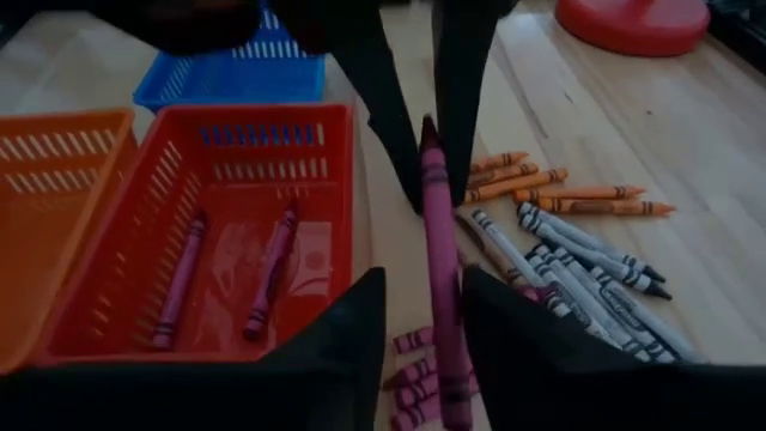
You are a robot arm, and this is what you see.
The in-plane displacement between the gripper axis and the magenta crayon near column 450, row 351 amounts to 0.6 cm to the right and 1.4 cm down.
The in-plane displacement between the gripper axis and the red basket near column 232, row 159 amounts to 11.1 cm to the left and 0.3 cm up.
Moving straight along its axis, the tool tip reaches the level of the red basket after 15.0 cm.
